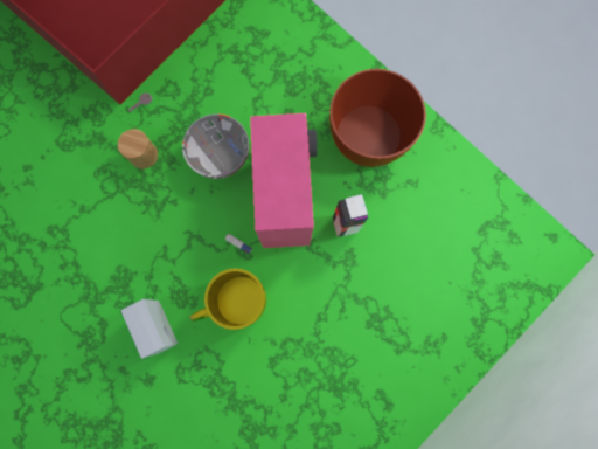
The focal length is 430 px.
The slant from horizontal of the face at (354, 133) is 0 degrees.
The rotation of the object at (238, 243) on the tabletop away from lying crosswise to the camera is 32 degrees.
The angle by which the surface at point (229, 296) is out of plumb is 90 degrees.
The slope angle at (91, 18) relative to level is 0 degrees.
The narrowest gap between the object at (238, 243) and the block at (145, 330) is 13.8 cm.
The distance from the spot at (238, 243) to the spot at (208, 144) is 17.4 cm.
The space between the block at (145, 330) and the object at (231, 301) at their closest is 4.2 cm.
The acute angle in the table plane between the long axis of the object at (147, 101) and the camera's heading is 40 degrees.
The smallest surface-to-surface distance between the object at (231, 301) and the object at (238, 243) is 3.3 cm.
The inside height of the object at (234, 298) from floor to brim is 7.2 cm.
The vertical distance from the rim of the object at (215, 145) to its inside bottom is 4.3 cm.
